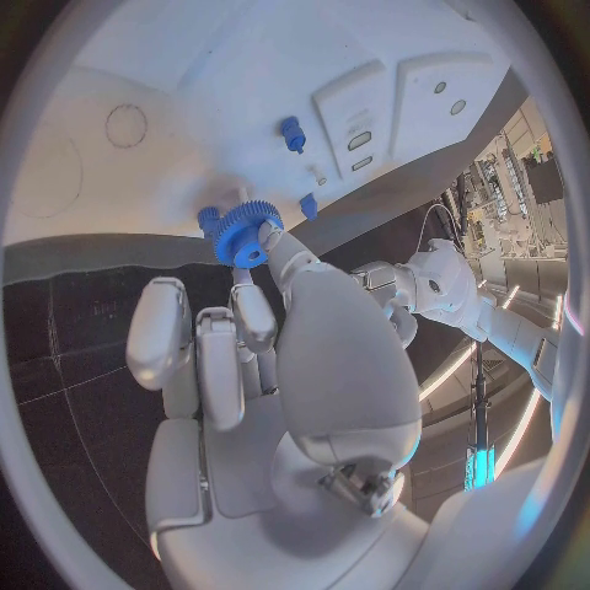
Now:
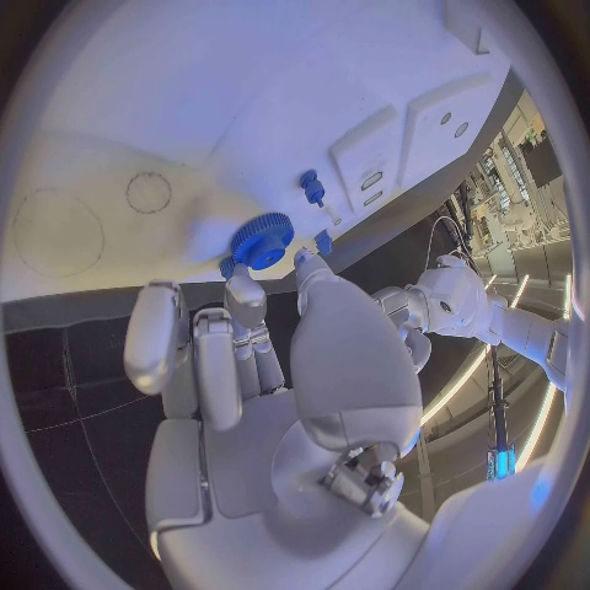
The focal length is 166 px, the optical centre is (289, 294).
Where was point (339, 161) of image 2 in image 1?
[322, 109]
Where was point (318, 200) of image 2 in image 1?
[299, 148]
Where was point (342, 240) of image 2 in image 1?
[330, 210]
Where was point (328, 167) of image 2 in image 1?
[311, 116]
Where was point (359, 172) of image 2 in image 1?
[345, 127]
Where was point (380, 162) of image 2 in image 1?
[368, 120]
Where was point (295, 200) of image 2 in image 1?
[276, 151]
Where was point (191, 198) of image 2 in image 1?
[166, 134]
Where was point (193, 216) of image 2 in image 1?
[169, 155]
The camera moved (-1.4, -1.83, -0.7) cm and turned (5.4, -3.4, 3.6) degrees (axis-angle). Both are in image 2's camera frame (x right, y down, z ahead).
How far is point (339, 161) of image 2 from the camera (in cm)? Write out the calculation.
Match in image 1: (322, 109)
Lens distortion: too large to triangulate
Depth by eye ≈ 9.7 cm
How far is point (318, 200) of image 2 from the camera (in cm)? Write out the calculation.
Match in image 1: (299, 148)
Lens distortion: too large to triangulate
Depth by eye ≈ 11.0 cm
